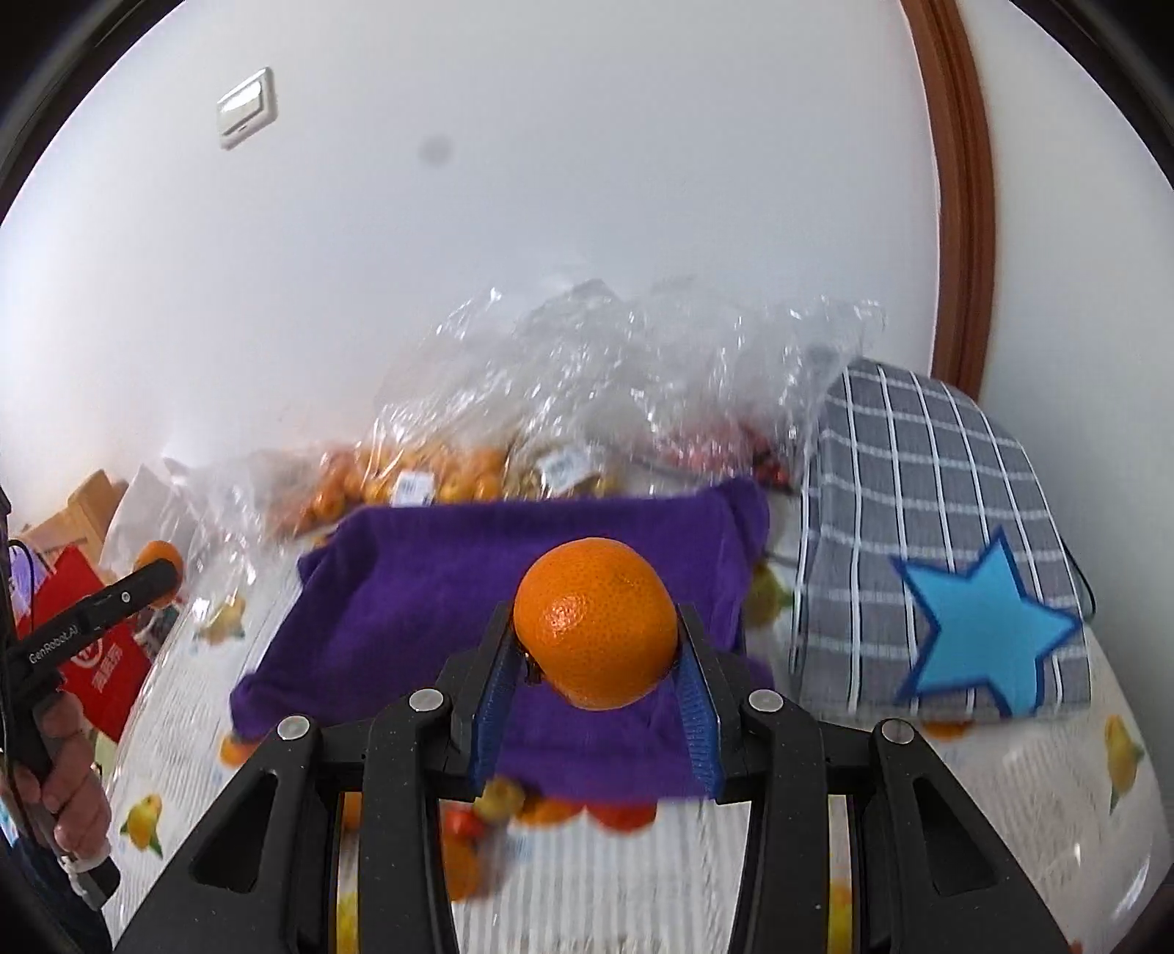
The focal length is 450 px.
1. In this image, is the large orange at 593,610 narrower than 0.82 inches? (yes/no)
No
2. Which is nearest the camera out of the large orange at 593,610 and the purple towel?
The large orange
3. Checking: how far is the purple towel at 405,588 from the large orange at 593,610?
12 inches
